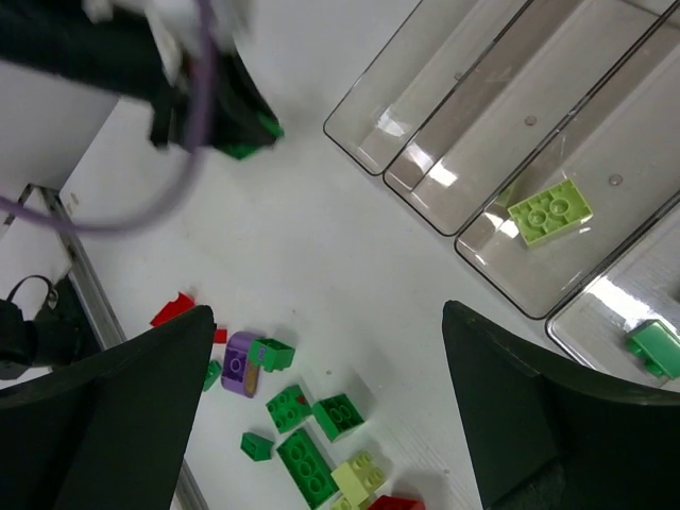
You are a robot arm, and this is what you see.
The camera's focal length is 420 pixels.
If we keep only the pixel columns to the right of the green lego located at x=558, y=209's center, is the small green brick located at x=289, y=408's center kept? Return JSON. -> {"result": "no"}
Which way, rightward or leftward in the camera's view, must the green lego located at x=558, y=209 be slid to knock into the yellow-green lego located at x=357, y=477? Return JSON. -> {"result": "leftward"}
